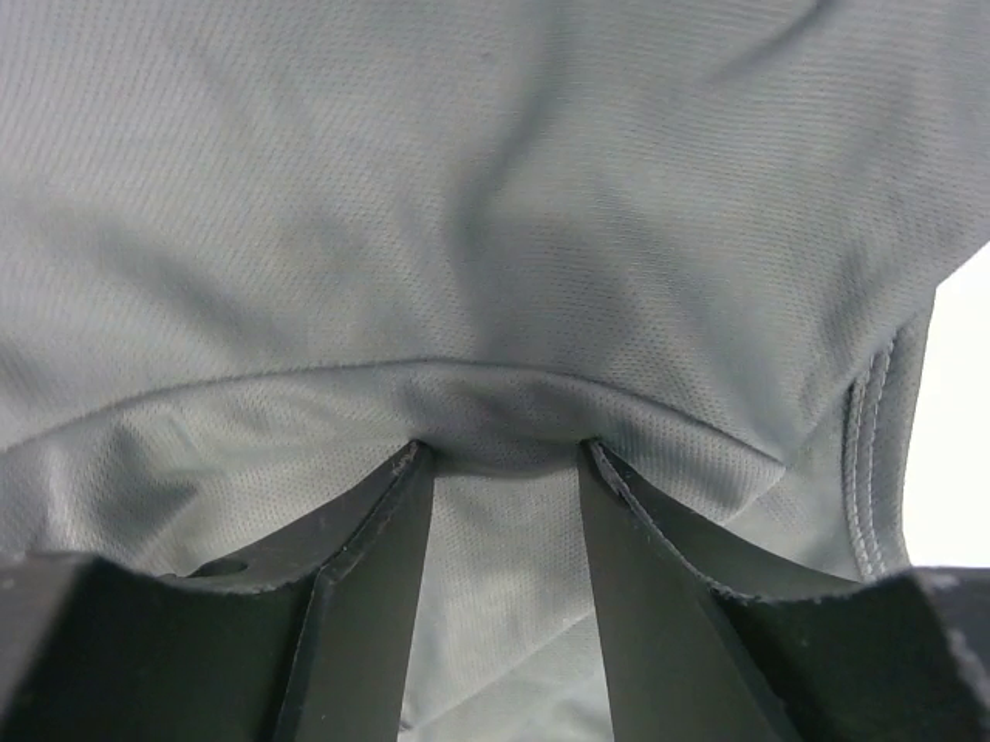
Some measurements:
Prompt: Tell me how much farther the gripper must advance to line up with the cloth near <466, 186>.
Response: 2.3 cm

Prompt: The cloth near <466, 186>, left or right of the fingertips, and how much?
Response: Left: 0.7 cm

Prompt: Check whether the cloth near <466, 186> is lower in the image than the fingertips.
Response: No

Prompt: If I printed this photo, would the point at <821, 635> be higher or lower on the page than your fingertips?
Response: Lower

